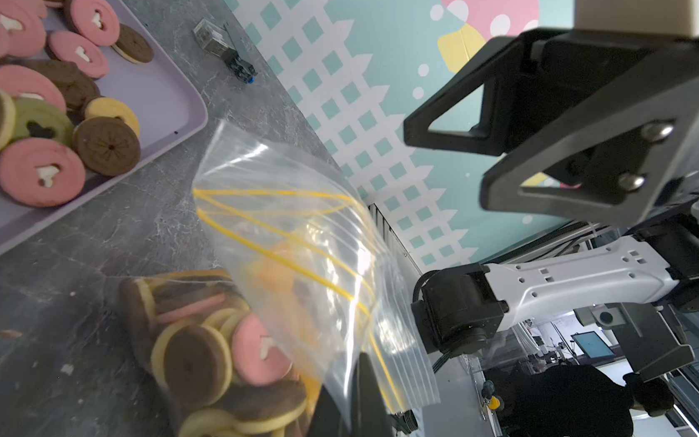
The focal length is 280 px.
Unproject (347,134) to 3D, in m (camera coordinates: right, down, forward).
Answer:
(-0.005, -0.166, 0.581)

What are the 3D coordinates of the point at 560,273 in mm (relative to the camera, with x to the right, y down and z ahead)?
(262, 63, 352)

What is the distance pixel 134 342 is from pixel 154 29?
0.279 metres

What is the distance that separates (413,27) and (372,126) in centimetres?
17.3

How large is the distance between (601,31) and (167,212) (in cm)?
27.0

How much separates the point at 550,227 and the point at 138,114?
75.6 centimetres

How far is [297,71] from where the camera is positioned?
1.744 ft

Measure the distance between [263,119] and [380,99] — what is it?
0.255 meters

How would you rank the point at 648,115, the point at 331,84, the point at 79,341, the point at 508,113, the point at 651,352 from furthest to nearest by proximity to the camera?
the point at 651,352 → the point at 331,84 → the point at 508,113 → the point at 79,341 → the point at 648,115

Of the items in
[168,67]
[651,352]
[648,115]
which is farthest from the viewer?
[651,352]

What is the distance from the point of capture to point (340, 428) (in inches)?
2.63

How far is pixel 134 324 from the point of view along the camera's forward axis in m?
0.139

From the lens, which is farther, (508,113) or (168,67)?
(168,67)

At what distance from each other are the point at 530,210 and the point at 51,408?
21.7 cm

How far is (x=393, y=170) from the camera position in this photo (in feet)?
2.005

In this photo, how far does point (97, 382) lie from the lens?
129 millimetres

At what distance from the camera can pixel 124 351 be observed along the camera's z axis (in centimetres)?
14.2

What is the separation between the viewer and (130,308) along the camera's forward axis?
0.140m

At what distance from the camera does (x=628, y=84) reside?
103 mm

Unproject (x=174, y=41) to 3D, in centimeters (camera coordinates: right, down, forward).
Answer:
(-18.5, -17.5, 28.8)

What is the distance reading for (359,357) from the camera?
8.3cm

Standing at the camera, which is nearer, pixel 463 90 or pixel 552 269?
pixel 463 90
